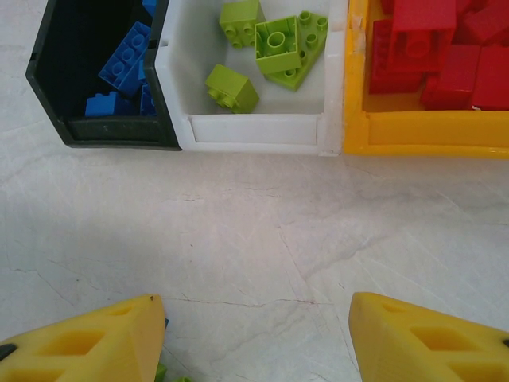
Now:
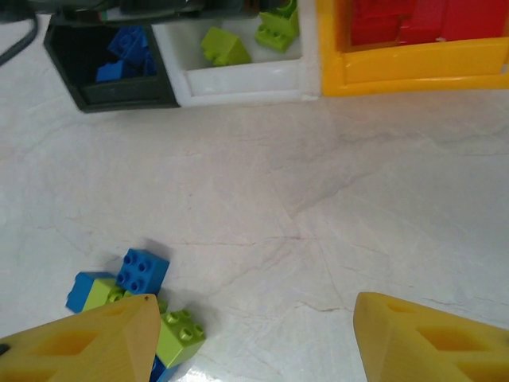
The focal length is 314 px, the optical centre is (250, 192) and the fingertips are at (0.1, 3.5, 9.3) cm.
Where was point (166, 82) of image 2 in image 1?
[167, 125]
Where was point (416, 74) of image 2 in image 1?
[447, 142]
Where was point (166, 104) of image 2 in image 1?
[166, 147]
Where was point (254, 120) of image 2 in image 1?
[263, 168]
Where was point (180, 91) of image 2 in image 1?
[183, 135]
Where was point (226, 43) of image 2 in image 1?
[234, 85]
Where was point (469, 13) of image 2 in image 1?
[502, 80]
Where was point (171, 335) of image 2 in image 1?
out of view
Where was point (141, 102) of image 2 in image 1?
[138, 142]
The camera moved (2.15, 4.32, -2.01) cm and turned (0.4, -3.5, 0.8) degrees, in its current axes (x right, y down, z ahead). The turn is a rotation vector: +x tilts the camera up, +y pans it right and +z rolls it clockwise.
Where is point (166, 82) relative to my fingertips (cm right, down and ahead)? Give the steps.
In image 1: (167, 125)
Lens distortion: small
Corrected for the turn = (167, 125) rotated by (-0.4, 3.5, -0.8) degrees = (186, 129)
Parallax in y = 129 - 82 = 47 px
Pixels from centre = 129 - 192 = -63 px
Depth = (focal length * move down - pixels from centre * move ahead) / parallax = (314 * 4.32 - (-63) * (-2.01)) / 47 = (1356.48 - 126.63) / 47 = 1229.85 / 47 = 26.2 cm
Right of the camera = (x - centre x) * depth / focal length = (166 - 250) * 26.2 / 314 = -7.0 cm
Down from the camera = (y - centre y) * depth / focal length = (82 - 192) * 26.2 / 314 = -9.2 cm
From the fingertips = (right, down, depth) - fingertips = (-7.0, -9.2, 26.2) - (0.1, 3.5, 9.3) = (-7.1, -12.7, 16.9) cm
Between the fingers? no
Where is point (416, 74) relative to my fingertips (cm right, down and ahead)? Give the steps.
In image 1: (447, 142)
Lens distortion: small
Corrected for the turn = (447, 142) rotated by (-0.4, 3.5, -0.8) degrees = (474, 139)
Parallax in y = 139 - 74 = 65 px
Pixels from centre = 139 - 192 = -53 px
Depth = (focal length * move down - pixels from centre * move ahead) / parallax = (314 * 4.32 - (-53) * (-2.01)) / 65 = (1356.48 - 106.53) / 65 = 1249.95 / 65 = 19.2 cm
Right of the camera ~ 10.3 cm
Down from the camera ~ -7.3 cm
From the fingertips = (right, down, depth) - fingertips = (10.3, -7.3, 19.2) - (0.1, 3.5, 9.3) = (10.2, -10.8, 9.9) cm
Between the fingers? no
